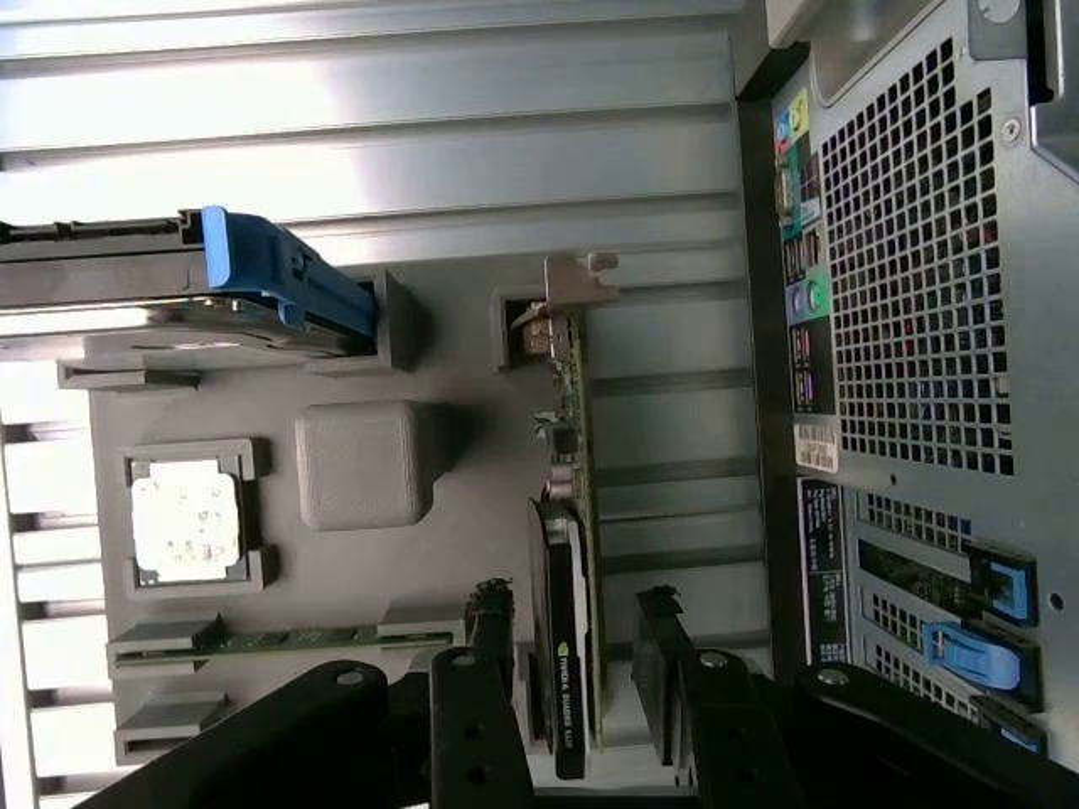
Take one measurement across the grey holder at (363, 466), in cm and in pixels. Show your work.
Actual size ≈ 2.8 cm
Opposite edges: (364, 403), (373, 528)
Size in the image = √((373 − 364)² + (528 − 403)²) = 125 px
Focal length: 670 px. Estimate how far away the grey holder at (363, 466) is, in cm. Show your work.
Distance from the camera = focal length × actual size ÷ size in the image = 670 × 2.8 ÷ 125 = 15.0 cm
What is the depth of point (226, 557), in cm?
27.3
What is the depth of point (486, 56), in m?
0.290
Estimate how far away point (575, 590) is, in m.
0.215
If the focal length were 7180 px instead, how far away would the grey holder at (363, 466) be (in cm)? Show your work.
Distance from the camera = focal length × actual size ÷ size in the image = 7180 × 2.8 ÷ 125 = 160.8 cm
